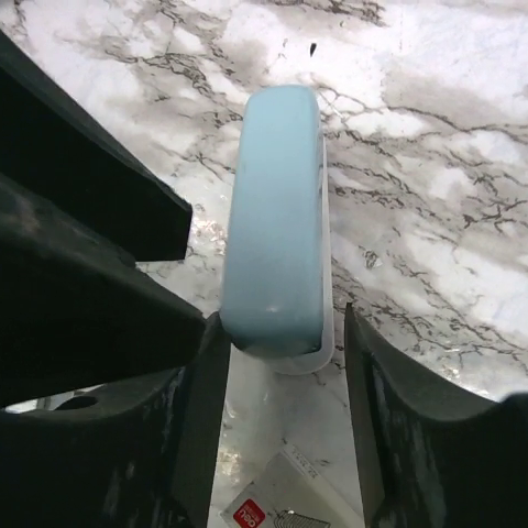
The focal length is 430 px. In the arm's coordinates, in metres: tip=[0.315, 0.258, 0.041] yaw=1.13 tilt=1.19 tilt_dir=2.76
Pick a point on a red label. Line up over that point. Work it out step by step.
Red label: at (249, 508)
Going straight down, the gripper lands at: (286, 323)
Offset right in the image ~ -0.015 m
Offset up in the image ~ -0.060 m
Image right, in the arm's axes = (cos(yaw), sin(yaw)) = (cos(1.13), sin(1.13)) = (0.427, 0.904)
Image up, in the arm's axes = (-sin(yaw), cos(yaw)) = (-0.904, 0.427)
Move = offset right * image right + offset up * image up = -0.015 * (0.427, 0.904) + (-0.060) * (-0.904, 0.427) = (0.048, -0.039) m
New position = tip + move = (0.315, 0.258) + (0.048, -0.039) = (0.363, 0.219) m
Length of the move = sqrt(0.048**2 + (-0.039)**2) = 0.062 m
Already lined up (within 0.02 m)? 0.062 >= 0.02, so no
